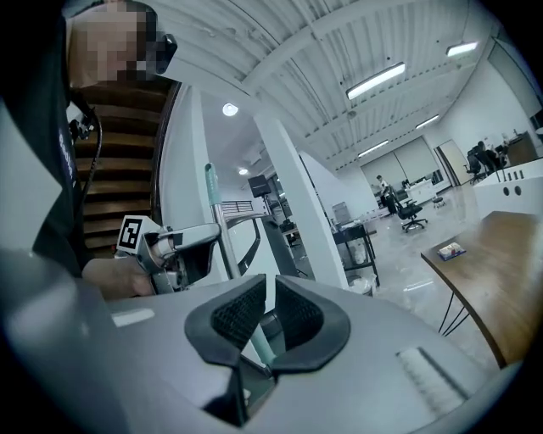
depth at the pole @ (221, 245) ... 0.197 metres.
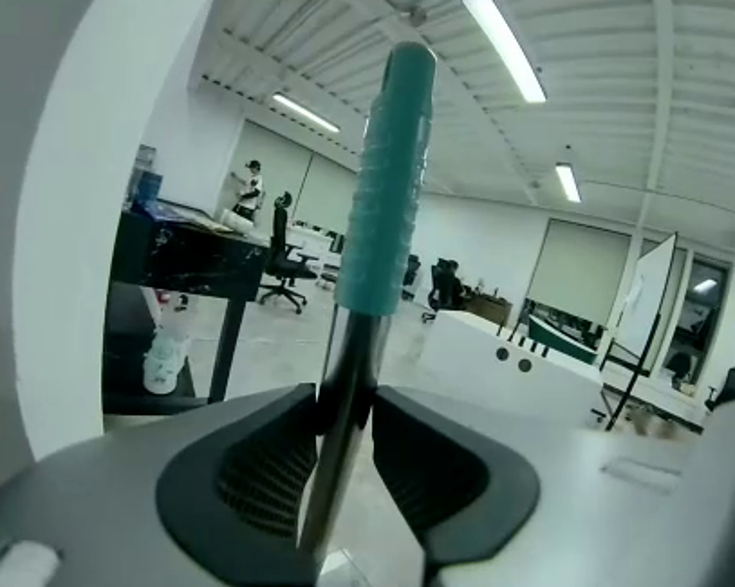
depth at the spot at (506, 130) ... 2.881 metres.
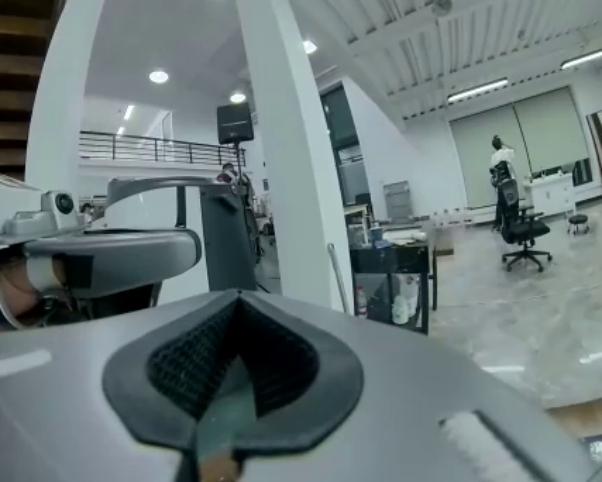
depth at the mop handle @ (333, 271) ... 0.847 metres.
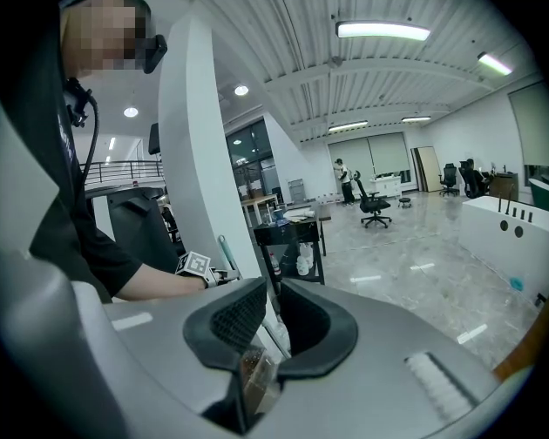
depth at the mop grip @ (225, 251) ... 0.445 metres.
